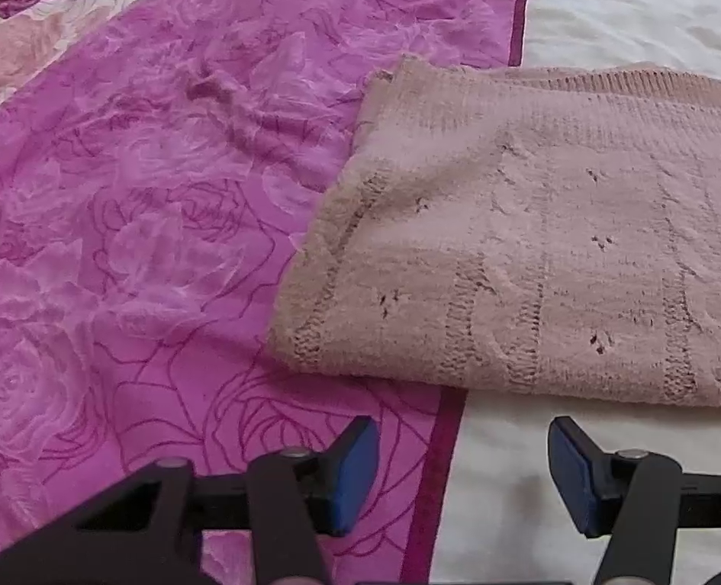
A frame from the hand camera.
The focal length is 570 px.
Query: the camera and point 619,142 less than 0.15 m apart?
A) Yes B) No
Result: B
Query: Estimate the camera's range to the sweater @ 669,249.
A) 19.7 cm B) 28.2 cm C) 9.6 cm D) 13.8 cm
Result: A
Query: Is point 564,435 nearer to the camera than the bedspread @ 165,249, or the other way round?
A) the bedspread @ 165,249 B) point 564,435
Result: B
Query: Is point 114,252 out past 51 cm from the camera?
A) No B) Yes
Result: A
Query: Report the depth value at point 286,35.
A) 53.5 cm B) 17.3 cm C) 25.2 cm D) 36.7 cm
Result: D
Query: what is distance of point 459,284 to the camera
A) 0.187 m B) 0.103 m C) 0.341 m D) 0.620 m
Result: A
